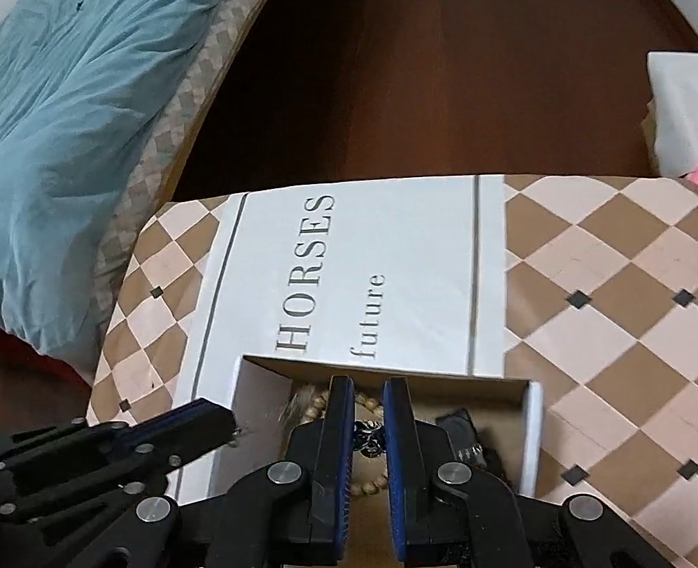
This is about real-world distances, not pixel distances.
the point at (94, 413) to the point at (663, 143) dist - 92.8cm
nearer to lens (the point at (663, 143) / the point at (94, 413)) - the point at (94, 413)
the point at (154, 11) depth - 53.6cm
